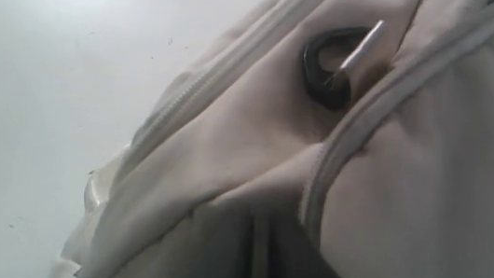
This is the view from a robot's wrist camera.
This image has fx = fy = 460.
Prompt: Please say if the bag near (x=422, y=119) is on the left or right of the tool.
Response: right

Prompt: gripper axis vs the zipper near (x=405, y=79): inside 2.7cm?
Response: no

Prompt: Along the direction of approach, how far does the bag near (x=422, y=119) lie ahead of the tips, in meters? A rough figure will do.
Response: approx. 0.03m

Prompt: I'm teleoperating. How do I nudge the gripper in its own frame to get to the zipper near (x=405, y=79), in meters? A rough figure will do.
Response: right: 0.04m, then up: 0.04m, then forward: 0.03m

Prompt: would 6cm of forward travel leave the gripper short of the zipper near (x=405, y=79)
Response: no

